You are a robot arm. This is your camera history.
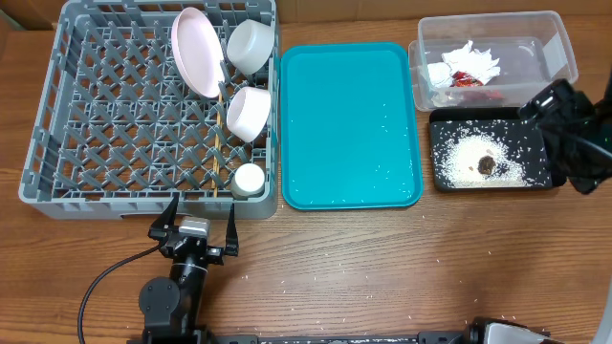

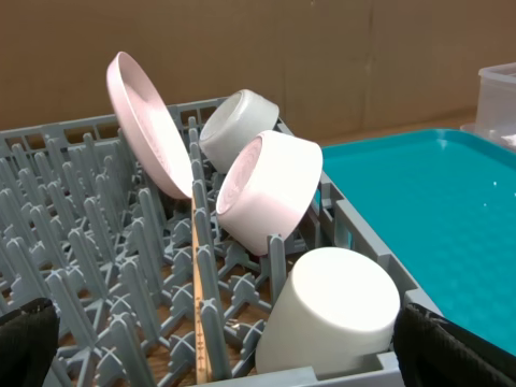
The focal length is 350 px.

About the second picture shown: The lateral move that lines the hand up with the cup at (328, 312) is 49 mm right.
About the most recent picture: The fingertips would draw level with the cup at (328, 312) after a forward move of 53 mm.
